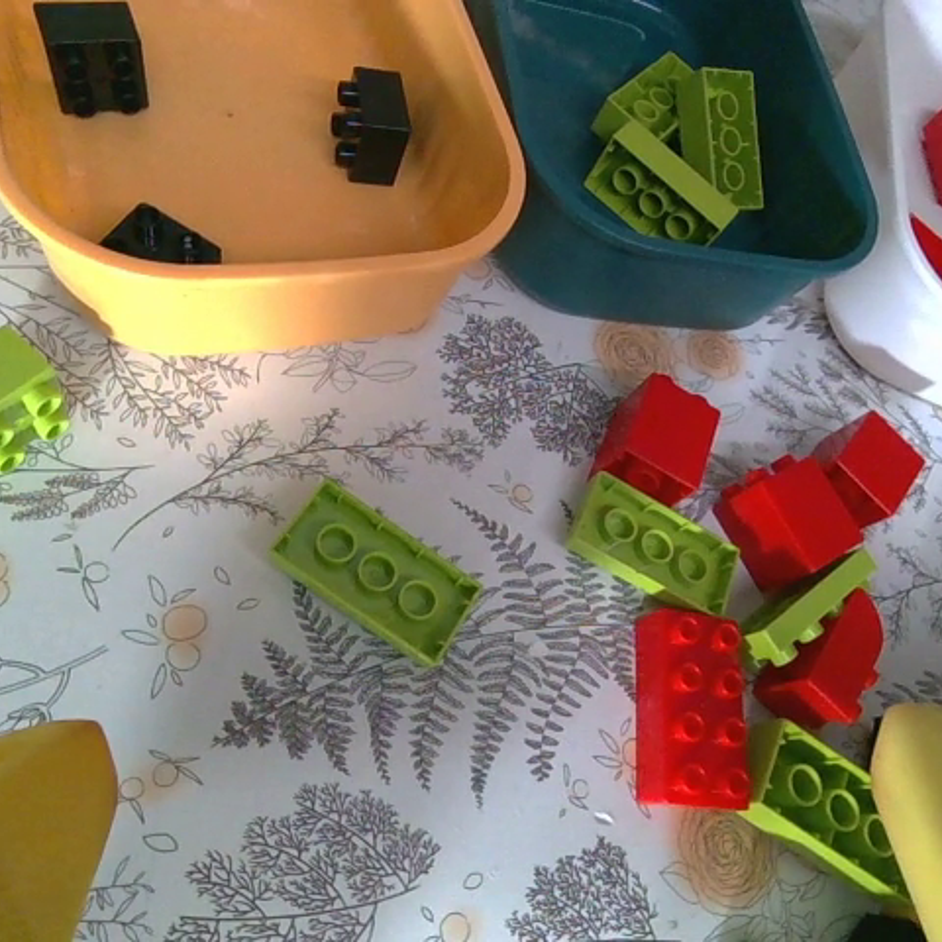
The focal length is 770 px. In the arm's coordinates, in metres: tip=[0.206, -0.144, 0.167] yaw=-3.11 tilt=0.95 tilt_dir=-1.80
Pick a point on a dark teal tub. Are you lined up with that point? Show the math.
Dark teal tub: at (560, 53)
Spot straight below the gripper: (311, 805)
Error right in the picture ≈ 0.094 m
Error up in the picture ≈ 0.357 m
Picture right, in the arm's axes = (cos(yaw), sin(yaw)) = (cos(-3.11), sin(-3.11)) = (-1.000, -0.032)
Picture up, in the arm's axes = (-sin(yaw), cos(yaw)) = (0.032, -1.000)
Move = error right × picture right + error up × picture up = 0.094 × (-1.000, -0.032) + 0.357 × (0.032, -1.000) = (-0.083, -0.360) m
Goal = tip + move = (0.206, -0.144) + (-0.083, -0.360) = (0.123, -0.504) m
Distance to move = √((-0.083)² + (-0.360)²) = 0.369 m
Lined up (within 0.02 m)? 0.369 ≥ 0.02, so no
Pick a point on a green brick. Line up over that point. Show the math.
Green brick: at (342, 548)
Spot straight below the gripper: (311, 805)
Error right in the picture ≈ 0.001 m
Error up in the picture ≈ 0.076 m
Picture right, in the arm's axes = (cos(yaw), sin(yaw)) = (cos(-3.11), sin(-3.11)) = (-1.000, -0.032)
Picture up, in the arm's axes = (-sin(yaw), cos(yaw)) = (0.032, -1.000)
Move = error right × picture right + error up × picture up = 0.001 × (-1.000, -0.032) + 0.076 × (0.032, -1.000) = (0.001, -0.076) m
Goal = tip + move = (0.206, -0.144) + (0.001, -0.076) = (0.207, -0.220) m
Distance to move = √(0.001² + (-0.076)²) = 0.076 m
Already lined up (within 0.02 m)? 0.076 ≥ 0.02, so no
